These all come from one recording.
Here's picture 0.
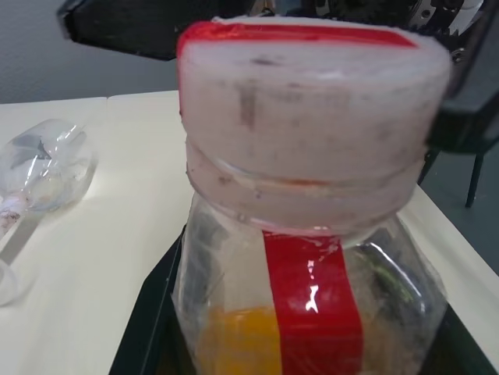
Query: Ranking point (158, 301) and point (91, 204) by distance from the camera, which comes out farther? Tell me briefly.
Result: Point (91, 204) is further away.
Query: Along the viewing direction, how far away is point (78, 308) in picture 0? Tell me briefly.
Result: I'd estimate 0.210 m.
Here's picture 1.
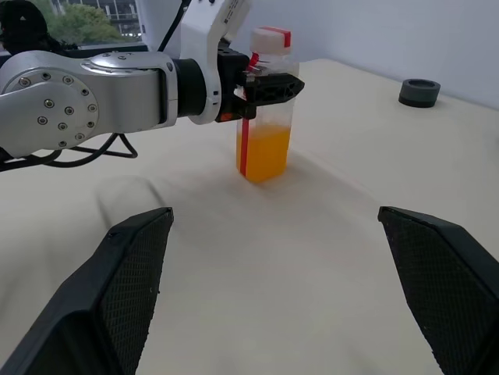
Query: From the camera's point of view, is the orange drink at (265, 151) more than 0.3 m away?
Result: Yep
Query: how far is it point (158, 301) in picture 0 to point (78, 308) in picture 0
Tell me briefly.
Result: The distance is about 0.187 m.
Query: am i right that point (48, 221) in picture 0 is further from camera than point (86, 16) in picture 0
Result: Yep
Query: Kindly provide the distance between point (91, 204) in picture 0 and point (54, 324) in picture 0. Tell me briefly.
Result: The distance is about 0.124 m.
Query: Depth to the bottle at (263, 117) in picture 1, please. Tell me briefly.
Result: About 0.321 m.
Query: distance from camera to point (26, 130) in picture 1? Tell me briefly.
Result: 0.197 m or so.
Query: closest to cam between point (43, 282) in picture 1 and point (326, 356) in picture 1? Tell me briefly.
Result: Point (326, 356) in picture 1, it seems.
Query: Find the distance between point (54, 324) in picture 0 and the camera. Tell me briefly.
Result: That's 0.202 m.
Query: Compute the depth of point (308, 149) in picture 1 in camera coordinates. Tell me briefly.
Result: 0.429 m from the camera.
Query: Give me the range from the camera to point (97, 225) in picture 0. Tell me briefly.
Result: It's about 0.275 m away.
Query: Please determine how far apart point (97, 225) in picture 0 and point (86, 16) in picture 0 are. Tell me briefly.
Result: Roughly 0.247 m.
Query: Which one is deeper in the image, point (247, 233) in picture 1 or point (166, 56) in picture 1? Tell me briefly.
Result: Probably point (247, 233) in picture 1.
